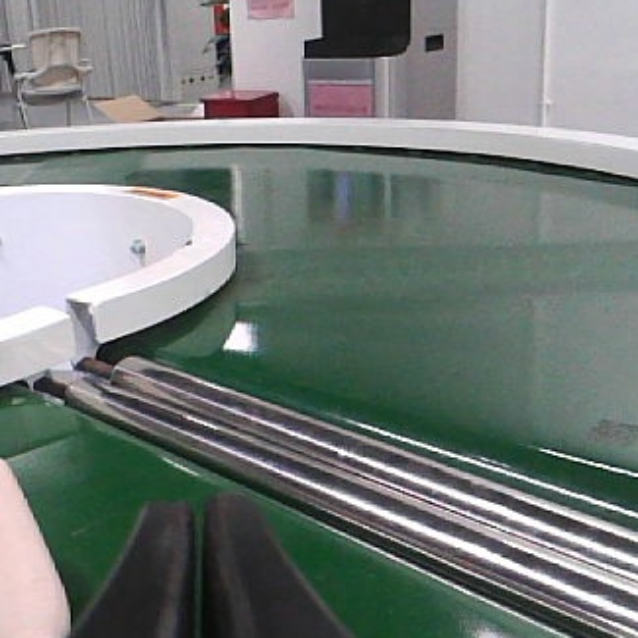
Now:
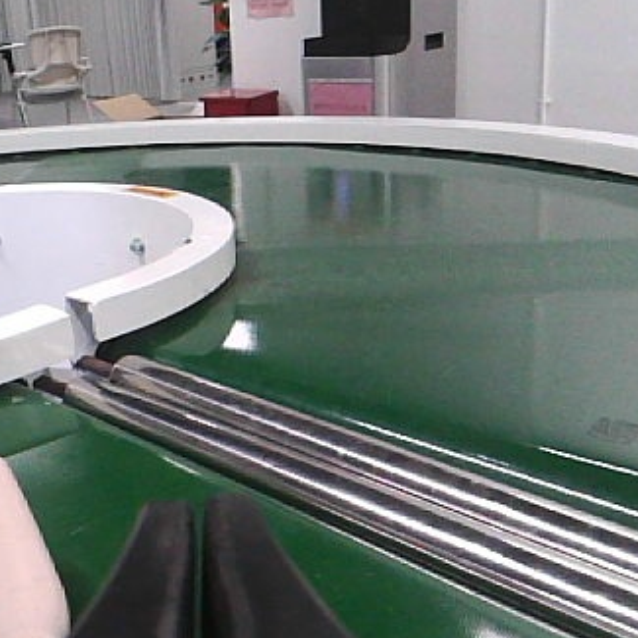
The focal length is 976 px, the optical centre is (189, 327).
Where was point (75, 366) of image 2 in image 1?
[76, 367]
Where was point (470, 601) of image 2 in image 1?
[470, 602]
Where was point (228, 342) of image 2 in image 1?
[229, 344]
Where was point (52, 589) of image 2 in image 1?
[52, 590]
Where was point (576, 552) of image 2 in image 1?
[574, 553]
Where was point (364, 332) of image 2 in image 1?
[364, 334]
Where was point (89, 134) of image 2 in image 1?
[89, 135]
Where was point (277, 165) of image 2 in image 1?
[278, 167]
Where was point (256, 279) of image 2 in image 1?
[256, 281]
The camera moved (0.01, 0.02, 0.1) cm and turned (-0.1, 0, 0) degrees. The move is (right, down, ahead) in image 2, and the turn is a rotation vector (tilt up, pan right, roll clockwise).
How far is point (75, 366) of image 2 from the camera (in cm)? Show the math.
Same point in image 1: (76, 367)
Lens distortion: small
Corrected for the turn = (76, 367) rotated by (0.1, 0, 0) degrees = (76, 365)
Parallax in x = 76 − 75 = 1 px, too small to triangulate
Depth ≈ 70.4 cm
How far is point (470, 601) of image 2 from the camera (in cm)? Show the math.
Same point in image 1: (470, 602)
Lens distortion: small
Corrected for the turn = (470, 602) rotated by (0.1, 0, 0) degrees = (470, 600)
Parallax in y = 600 − 601 = -1 px, too small to triangulate
Depth ≈ 41.0 cm
